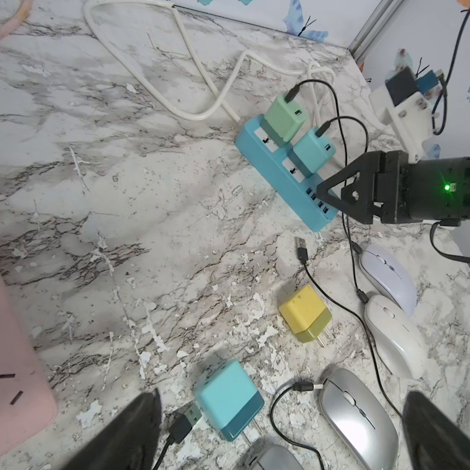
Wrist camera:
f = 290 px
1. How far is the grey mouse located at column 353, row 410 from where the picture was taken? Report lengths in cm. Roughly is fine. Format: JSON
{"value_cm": 29}
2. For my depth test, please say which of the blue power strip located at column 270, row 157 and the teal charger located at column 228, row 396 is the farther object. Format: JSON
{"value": "blue power strip"}
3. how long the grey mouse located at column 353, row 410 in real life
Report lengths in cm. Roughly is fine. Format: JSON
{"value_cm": 11}
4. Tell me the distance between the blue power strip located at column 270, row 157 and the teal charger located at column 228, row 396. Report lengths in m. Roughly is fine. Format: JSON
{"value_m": 0.25}
